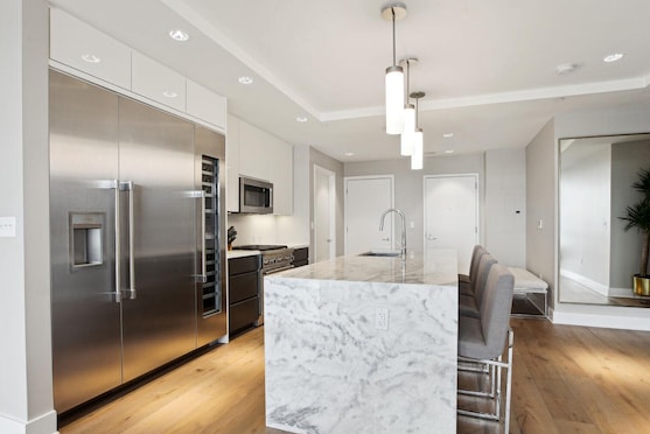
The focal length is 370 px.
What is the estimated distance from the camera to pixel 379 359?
5.92 feet

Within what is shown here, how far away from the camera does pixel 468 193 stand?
6.56 m

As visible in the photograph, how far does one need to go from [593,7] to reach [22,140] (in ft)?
11.0

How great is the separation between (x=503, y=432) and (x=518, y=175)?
5046 mm

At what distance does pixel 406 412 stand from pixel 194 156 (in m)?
2.50

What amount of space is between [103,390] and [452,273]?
228 cm

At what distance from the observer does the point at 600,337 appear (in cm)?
366

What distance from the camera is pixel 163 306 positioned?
2.79 meters

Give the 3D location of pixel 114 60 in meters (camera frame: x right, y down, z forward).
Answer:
(-1.36, -1.02, 2.42)

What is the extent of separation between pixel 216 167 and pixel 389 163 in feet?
13.9

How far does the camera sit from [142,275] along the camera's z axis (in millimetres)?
2617

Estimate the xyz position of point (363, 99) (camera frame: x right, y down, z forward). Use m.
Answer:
(0.42, -1.26, 3.96)

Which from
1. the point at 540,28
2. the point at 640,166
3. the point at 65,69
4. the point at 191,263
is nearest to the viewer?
the point at 65,69

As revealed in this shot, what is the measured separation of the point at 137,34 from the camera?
7.81 feet

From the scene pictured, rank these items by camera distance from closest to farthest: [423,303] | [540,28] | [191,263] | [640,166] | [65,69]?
[423,303], [65,69], [540,28], [191,263], [640,166]

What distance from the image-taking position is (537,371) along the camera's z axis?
283cm

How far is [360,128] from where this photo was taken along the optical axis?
15.5ft

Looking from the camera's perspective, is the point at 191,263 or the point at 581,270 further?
the point at 581,270

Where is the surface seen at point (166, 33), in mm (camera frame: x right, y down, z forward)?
(-1014, -1174, 2380)

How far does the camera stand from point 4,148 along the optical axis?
1963 millimetres

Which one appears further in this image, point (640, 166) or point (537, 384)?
point (640, 166)

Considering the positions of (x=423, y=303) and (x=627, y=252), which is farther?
(x=627, y=252)

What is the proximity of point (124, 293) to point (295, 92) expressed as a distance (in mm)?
2409
